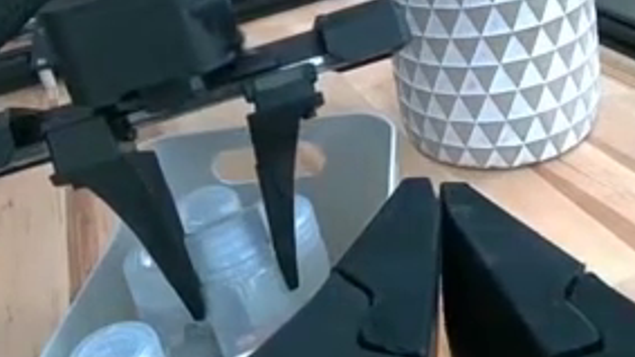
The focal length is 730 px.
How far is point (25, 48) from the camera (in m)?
0.74
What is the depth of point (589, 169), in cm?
42.7
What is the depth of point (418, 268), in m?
0.07
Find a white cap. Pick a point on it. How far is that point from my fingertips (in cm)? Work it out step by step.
Where the fingertips would meet: pixel (445, 208), depth ≈ 10.9 cm
White cap: pixel (122, 346), depth ≈ 26.8 cm
Ahead = object depth - fingertip depth = 26.8 - 10.9 = 15.9 cm
Right of the fingertips ≈ -10.4 cm
Down from the fingertips ≈ 7.8 cm
Straight-line distance = √(ahead² + right² + down²) = √(15.9² + (-10.4)² + 7.8²) = 20.5 cm
